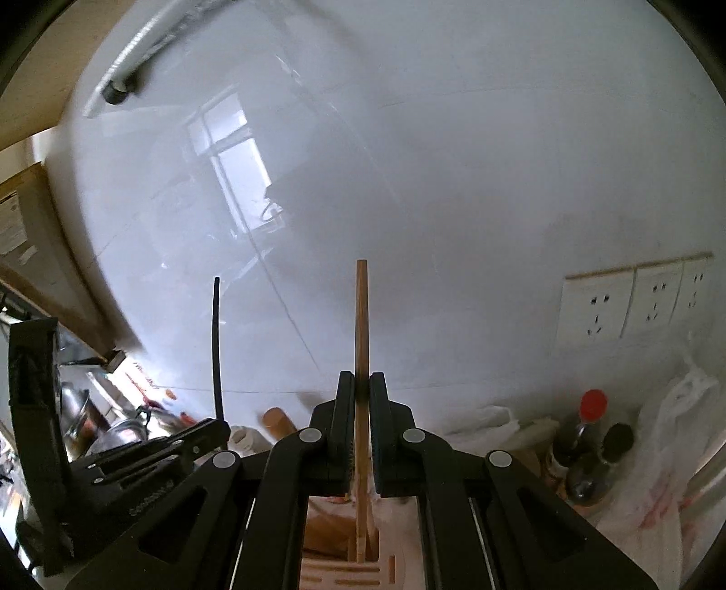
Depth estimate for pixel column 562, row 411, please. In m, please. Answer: 0.278 meters
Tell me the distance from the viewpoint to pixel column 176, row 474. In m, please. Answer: 0.102 meters
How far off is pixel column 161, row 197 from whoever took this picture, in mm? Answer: 221 millimeters
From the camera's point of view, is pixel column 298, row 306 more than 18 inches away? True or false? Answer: false
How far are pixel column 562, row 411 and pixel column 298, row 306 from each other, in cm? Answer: 34.5 centimeters
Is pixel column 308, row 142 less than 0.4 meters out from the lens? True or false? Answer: true
